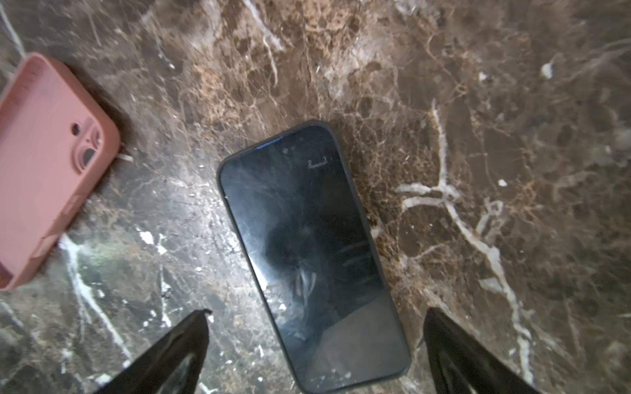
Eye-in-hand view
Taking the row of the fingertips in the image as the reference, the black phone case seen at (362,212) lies above it.
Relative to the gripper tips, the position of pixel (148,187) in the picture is higher.
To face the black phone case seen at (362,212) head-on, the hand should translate 3 centimeters right and 2 centimeters up.
